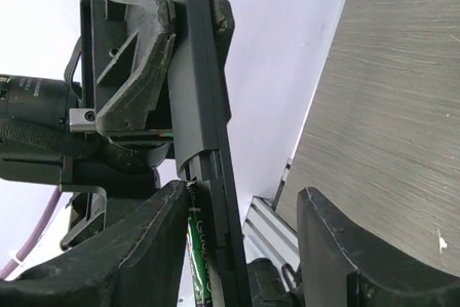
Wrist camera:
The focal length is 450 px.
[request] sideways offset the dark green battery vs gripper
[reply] 0.014 m to the left.
